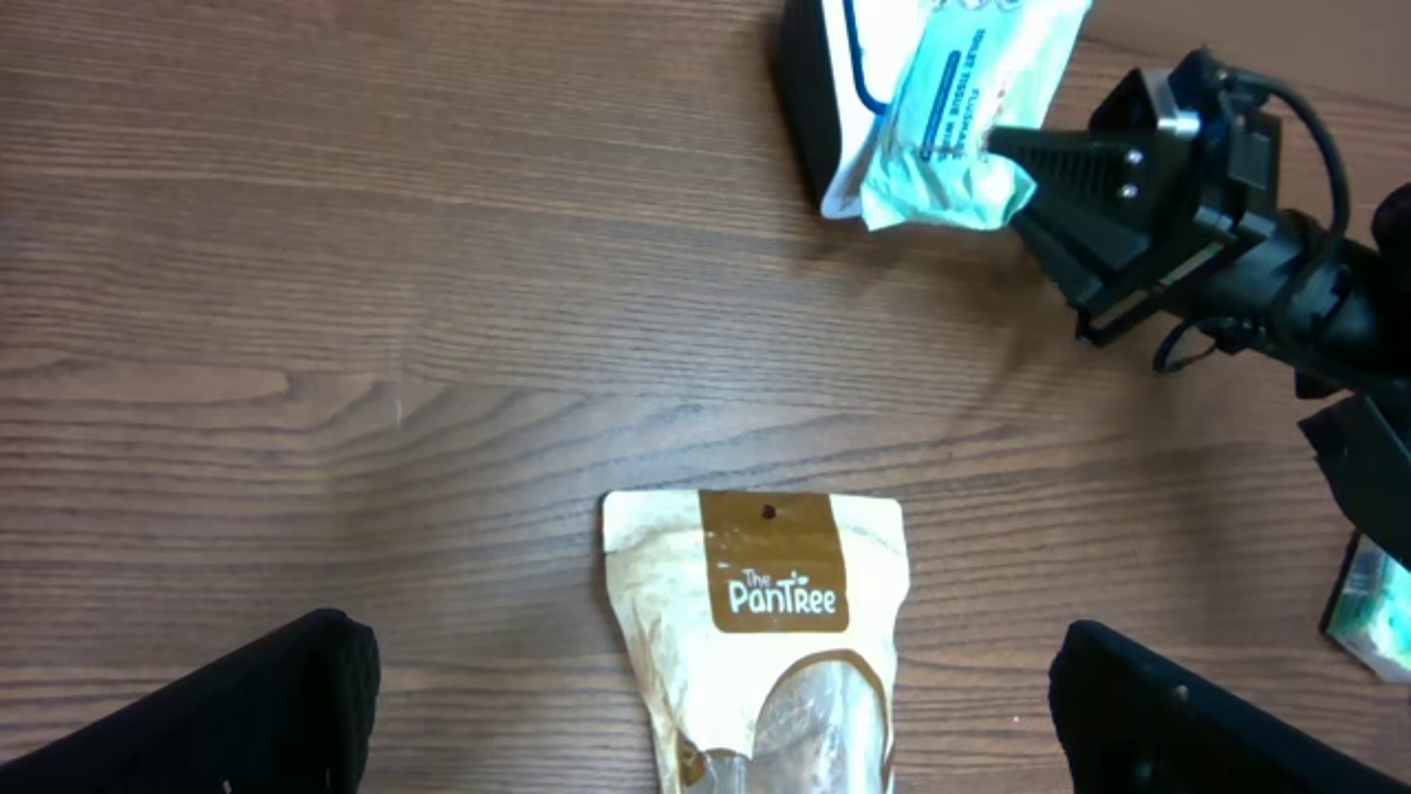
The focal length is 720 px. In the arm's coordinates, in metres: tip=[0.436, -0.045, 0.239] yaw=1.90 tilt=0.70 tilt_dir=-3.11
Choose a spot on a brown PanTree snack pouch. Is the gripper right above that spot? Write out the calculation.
Brown PanTree snack pouch: at (757, 576)
Going straight down, the gripper lands at: (575, 578)
Offset right in the image ~ 0.077 m
Offset up in the image ~ 0.002 m
Image right, in the arm's axes = (cos(yaw), sin(yaw)) = (cos(1.90), sin(1.90)) = (-0.323, 0.946)
Image up, in the arm's axes = (-sin(yaw), cos(yaw)) = (-0.946, -0.323)
Move = offset right * image right + offset up * image up = 0.077 * (-0.323, 0.946) + 0.002 * (-0.946, -0.323) = (-0.027, 0.072) m
New position = tip + move = (0.436, -0.045) + (-0.027, 0.072) = (0.409, 0.027) m
Length of the move = sqrt((-0.027)**2 + 0.072**2) = 0.077 m
Lined up (within 0.02 m)? 0.077 >= 0.02, so no
